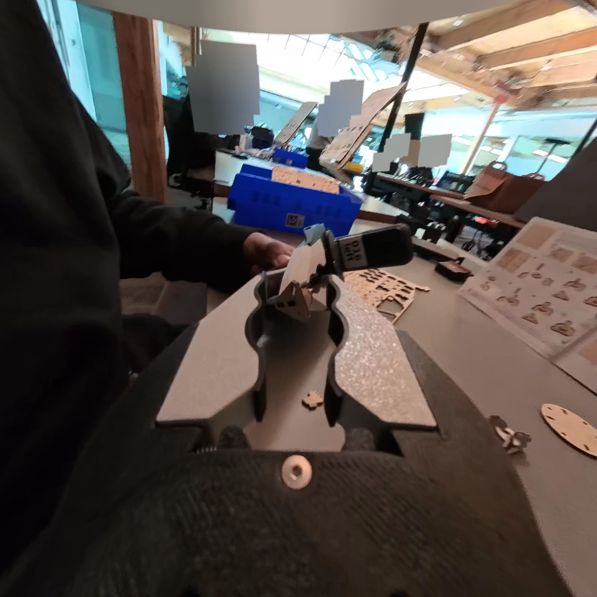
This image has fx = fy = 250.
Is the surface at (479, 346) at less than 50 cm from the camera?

Yes.

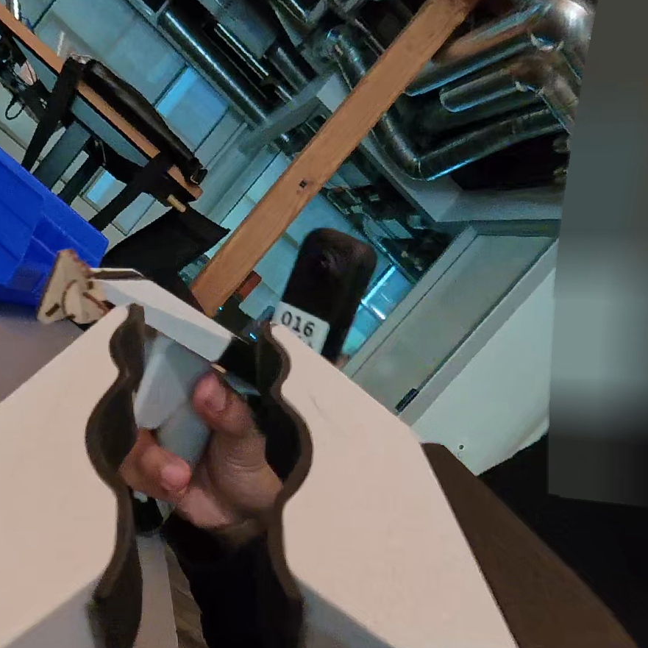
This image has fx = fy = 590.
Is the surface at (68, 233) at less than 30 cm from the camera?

No.

